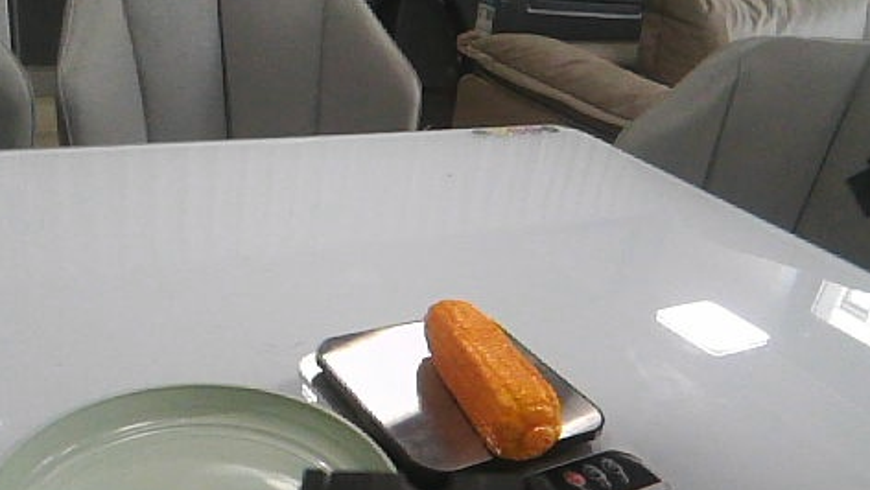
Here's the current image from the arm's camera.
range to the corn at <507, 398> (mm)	475
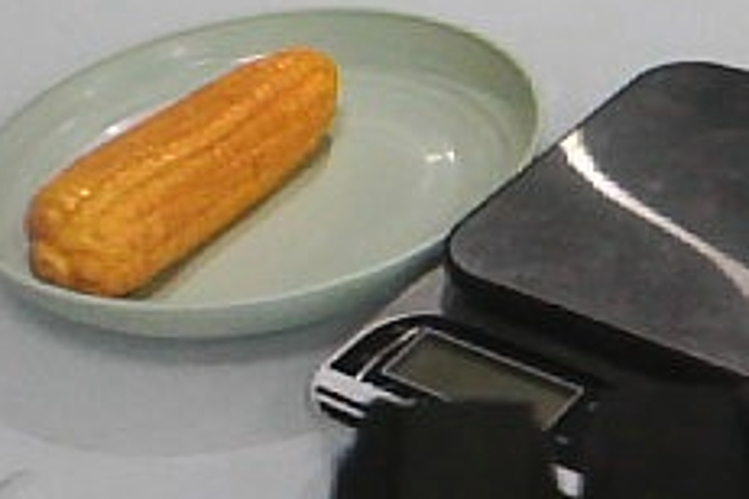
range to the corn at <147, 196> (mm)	502
